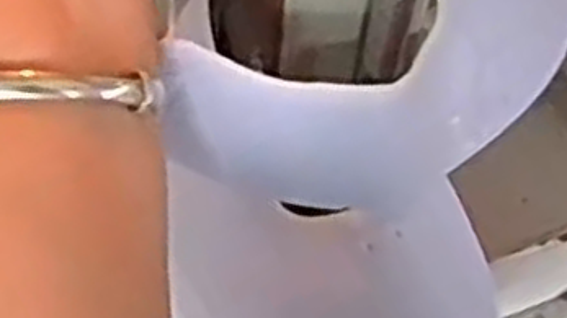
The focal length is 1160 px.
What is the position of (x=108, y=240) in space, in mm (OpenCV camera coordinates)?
(-38, 18, 256)

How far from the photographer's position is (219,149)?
325mm

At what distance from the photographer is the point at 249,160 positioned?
332 millimetres

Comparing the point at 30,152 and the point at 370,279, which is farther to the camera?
the point at 370,279

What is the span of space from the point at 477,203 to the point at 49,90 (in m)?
0.256

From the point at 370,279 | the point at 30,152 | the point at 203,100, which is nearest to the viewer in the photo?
the point at 30,152

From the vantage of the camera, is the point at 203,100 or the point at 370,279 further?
the point at 370,279

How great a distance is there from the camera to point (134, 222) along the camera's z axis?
26.1 cm

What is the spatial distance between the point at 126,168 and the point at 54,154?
17 mm

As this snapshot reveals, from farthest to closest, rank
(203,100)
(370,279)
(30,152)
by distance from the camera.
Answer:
1. (370,279)
2. (203,100)
3. (30,152)

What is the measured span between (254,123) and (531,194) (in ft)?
0.656

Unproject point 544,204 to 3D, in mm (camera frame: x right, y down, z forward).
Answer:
(108, 19, 478)

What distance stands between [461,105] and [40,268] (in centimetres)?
16.1

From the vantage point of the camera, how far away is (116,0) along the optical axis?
0.873 ft

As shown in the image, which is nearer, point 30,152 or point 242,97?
point 30,152

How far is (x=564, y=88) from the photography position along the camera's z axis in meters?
0.508

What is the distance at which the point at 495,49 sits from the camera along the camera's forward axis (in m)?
0.375

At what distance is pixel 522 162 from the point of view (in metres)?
0.488

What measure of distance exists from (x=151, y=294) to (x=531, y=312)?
28.4cm

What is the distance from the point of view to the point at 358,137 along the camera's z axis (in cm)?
32.9

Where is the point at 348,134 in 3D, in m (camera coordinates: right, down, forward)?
(0.018, -0.007, 0.327)

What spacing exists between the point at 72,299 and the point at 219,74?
7.7 cm

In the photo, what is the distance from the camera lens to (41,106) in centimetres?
25.5
